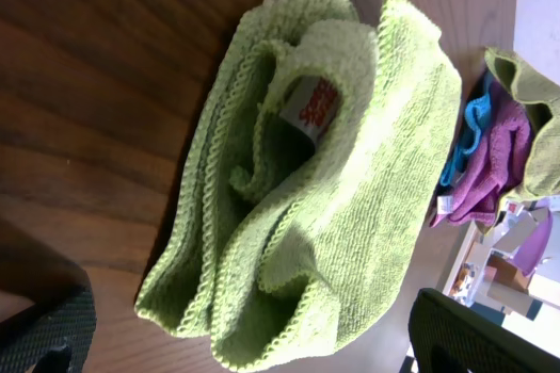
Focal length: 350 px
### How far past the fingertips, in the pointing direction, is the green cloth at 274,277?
15 mm

